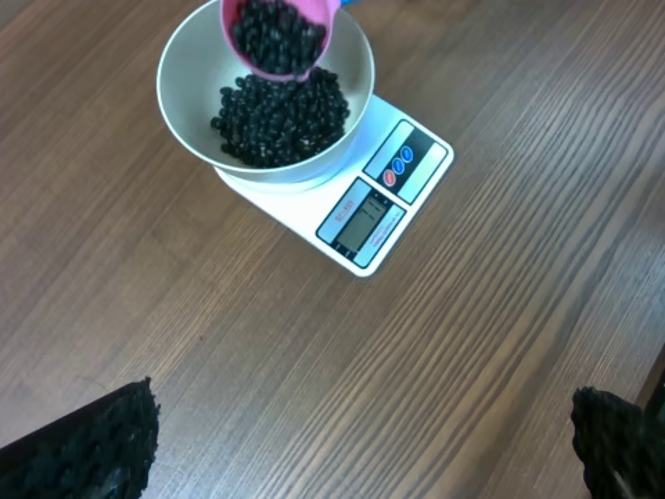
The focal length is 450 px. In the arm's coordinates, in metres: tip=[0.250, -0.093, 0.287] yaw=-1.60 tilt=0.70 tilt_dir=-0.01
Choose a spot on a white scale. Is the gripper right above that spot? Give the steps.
White scale: pixel (351, 214)
Going straight down, the gripper lands at: (380, 376)
Offset right in the picture ≈ -0.027 m
Offset up in the picture ≈ 0.140 m
Picture right, in the arm's axes = (cos(yaw), sin(yaw)) = (cos(-1.60), sin(-1.60)) = (-0.029, -1.000)
Picture up, in the arm's axes = (-sin(yaw), cos(yaw)) = (1.000, -0.029)
Move = offset right * picture right + offset up * picture up = -0.027 * (-0.029, -1.000) + 0.140 * (1.000, -0.029) = (0.141, 0.023) m
Goal = tip + move = (0.250, -0.093) + (0.141, 0.023) = (0.391, -0.070) m
Length of the move = sqrt(0.141^2 + 0.023^2) = 0.143 m
Lined up (within 0.02 m)? 0.143 >= 0.02, so no
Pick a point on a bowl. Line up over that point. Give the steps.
Bowl: pixel (200, 67)
Going straight down, the gripper lands at: (380, 376)
Offset right in the picture ≈ -0.153 m
Offset up in the picture ≈ 0.252 m
Picture right, in the arm's axes = (cos(yaw), sin(yaw)) = (cos(-1.60), sin(-1.60)) = (-0.029, -1.000)
Picture up, in the arm's axes = (-sin(yaw), cos(yaw)) = (1.000, -0.029)
Move = offset right * picture right + offset up * picture up = -0.153 * (-0.029, -1.000) + 0.252 * (1.000, -0.029) = (0.256, 0.146) m
Goal = tip + move = (0.250, -0.093) + (0.256, 0.146) = (0.506, 0.053) m
Length of the move = sqrt(0.256^2 + 0.146^2) = 0.295 m
Lined up to begin with (within 0.02 m)? 0.295 >= 0.02, so no
